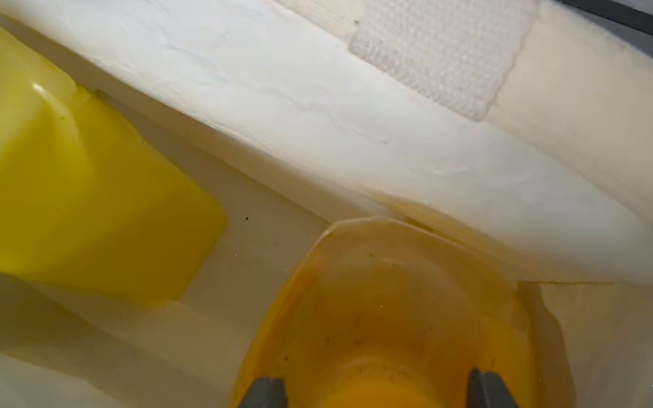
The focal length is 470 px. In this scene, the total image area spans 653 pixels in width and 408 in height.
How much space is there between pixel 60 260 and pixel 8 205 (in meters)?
0.041

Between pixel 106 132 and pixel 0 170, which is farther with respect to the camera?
pixel 106 132

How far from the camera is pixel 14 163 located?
0.162 metres

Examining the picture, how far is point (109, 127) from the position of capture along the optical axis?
0.192m

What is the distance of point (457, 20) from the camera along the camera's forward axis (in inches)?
4.14

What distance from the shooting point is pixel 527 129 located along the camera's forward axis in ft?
0.371

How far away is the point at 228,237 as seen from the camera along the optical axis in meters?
0.360

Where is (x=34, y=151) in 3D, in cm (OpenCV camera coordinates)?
(-9.5, -1.7, 16.5)

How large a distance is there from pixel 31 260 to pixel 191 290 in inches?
6.65

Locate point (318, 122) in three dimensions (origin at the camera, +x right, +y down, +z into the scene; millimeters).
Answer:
(-2, -27, 162)

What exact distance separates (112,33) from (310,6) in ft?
0.316

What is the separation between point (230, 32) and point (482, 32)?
79mm

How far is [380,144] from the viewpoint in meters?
0.154

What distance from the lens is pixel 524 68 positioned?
0.345 feet

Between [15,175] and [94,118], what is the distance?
31mm

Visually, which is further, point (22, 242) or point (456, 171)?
point (22, 242)

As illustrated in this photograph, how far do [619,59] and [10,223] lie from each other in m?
0.188

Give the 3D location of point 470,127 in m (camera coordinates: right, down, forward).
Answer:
(0.040, -0.020, 0.125)

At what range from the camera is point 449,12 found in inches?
4.13

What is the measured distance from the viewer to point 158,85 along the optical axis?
0.194 meters
